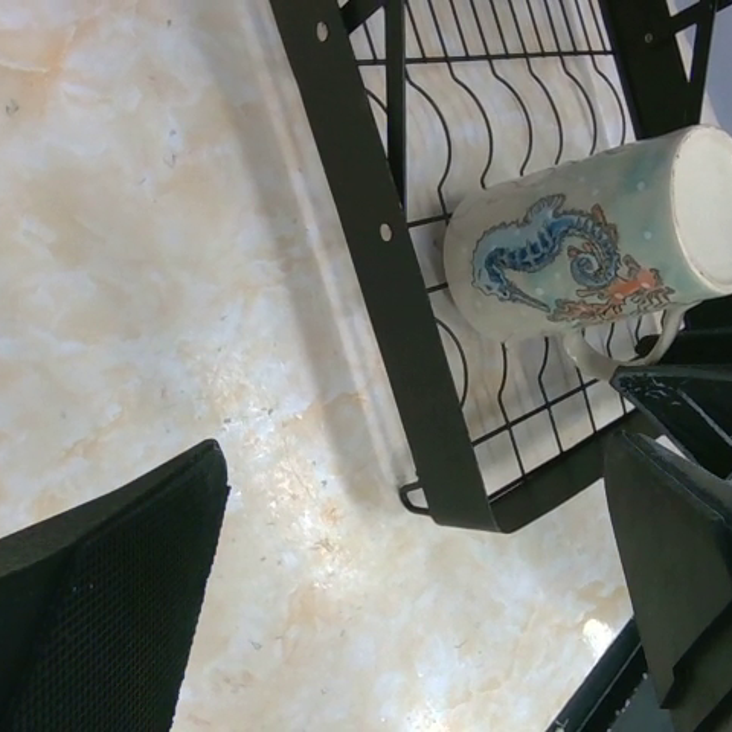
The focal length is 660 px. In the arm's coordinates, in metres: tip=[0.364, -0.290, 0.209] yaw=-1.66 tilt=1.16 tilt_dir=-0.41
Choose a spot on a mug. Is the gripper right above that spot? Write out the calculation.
Mug: at (613, 237)
Where the gripper would land: (186, 470)
Offset right in the picture ≈ 0.137 m
Offset up in the picture ≈ 0.100 m
Picture right, in the arm's axes = (cos(yaw), sin(yaw)) = (cos(-1.66), sin(-1.66)) = (-0.089, -0.996)
Picture up, in the arm's axes = (-sin(yaw), cos(yaw)) = (0.996, -0.089)
Move = offset right × picture right + offset up × picture up = 0.137 × (-0.089, -0.996) + 0.100 × (0.996, -0.089) = (0.087, -0.145) m
Target = tip + move = (0.364, -0.290) + (0.087, -0.145) = (0.451, -0.435) m
Distance to move = √(0.087² + (-0.145)²) = 0.169 m
Lined up (within 0.02 m)? 0.169 ≥ 0.02, so no
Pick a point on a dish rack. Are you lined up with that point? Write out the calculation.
Dish rack: at (464, 92)
Where the gripper would land: (186, 470)
Offset right in the picture ≈ 0.156 m
Offset up in the picture ≈ 0.244 m
Picture right, in the arm's axes = (cos(yaw), sin(yaw)) = (cos(-1.66), sin(-1.66)) = (-0.089, -0.996)
Picture up, in the arm's axes = (-sin(yaw), cos(yaw)) = (0.996, -0.089)
Move = offset right × picture right + offset up × picture up = 0.156 × (-0.089, -0.996) + 0.244 × (0.996, -0.089) = (0.229, -0.177) m
Target = tip + move = (0.364, -0.290) + (0.229, -0.177) = (0.593, -0.467) m
Distance to move = √(0.229² + (-0.177)²) = 0.289 m
Lined up (within 0.02 m)? 0.289 ≥ 0.02, so no
